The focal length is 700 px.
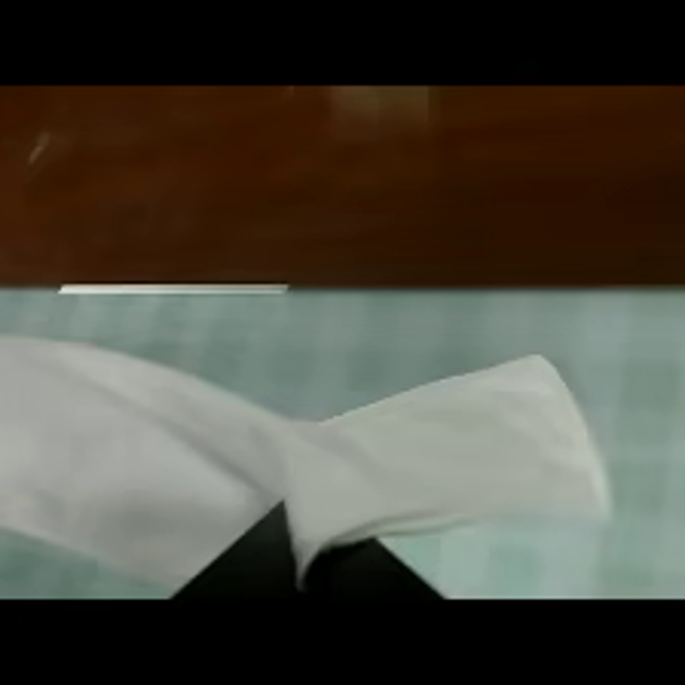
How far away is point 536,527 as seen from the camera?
0.526 meters

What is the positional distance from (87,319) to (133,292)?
59 mm

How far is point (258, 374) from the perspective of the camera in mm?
660

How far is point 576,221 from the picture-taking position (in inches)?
24.26

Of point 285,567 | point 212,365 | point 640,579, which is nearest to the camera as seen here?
point 285,567

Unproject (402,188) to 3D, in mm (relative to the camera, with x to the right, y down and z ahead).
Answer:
(105, -193, 700)

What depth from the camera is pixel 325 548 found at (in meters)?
0.162

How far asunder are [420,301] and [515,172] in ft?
0.521

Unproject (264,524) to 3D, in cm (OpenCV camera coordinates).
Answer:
(-0.8, 3.5, 17.1)

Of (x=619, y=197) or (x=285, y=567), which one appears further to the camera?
(x=619, y=197)

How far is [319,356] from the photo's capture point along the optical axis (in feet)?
2.108

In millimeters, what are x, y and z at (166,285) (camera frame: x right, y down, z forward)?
(-142, -103, 760)

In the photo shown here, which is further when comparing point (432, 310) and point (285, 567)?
point (432, 310)

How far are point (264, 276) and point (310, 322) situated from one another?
90mm

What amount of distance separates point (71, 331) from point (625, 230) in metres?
0.564

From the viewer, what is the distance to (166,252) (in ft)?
2.559

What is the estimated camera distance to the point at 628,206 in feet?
1.982

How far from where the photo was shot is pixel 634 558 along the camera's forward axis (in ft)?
1.633

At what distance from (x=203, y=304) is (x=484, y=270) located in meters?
0.280

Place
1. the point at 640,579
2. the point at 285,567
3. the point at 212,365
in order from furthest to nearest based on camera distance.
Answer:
1. the point at 212,365
2. the point at 640,579
3. the point at 285,567

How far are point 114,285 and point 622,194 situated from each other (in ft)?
1.717

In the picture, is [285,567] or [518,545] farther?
[518,545]

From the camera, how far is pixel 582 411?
538 millimetres
